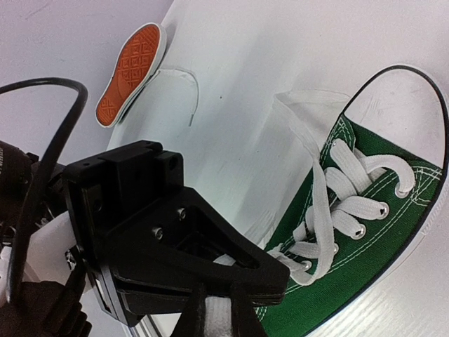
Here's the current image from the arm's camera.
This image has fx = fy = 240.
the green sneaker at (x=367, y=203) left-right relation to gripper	Right.
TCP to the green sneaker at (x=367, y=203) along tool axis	0.029 metres.
